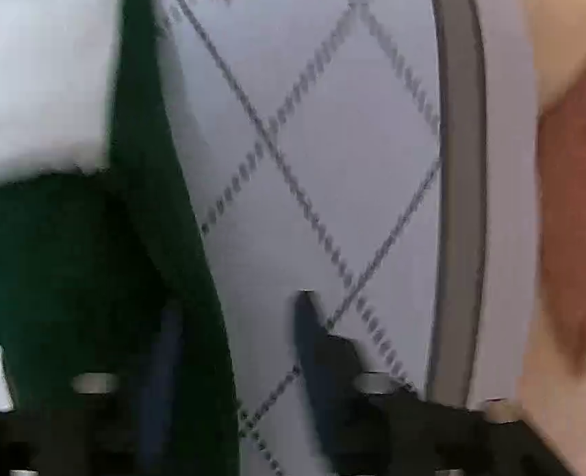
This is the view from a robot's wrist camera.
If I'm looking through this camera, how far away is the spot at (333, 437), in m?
0.074 meters.

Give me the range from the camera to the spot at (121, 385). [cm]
7.8 centimeters.

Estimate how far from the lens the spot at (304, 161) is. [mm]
132 millimeters.

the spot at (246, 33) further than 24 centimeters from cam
No.

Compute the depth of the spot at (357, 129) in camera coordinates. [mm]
133 millimeters.

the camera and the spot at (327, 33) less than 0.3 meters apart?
Yes.

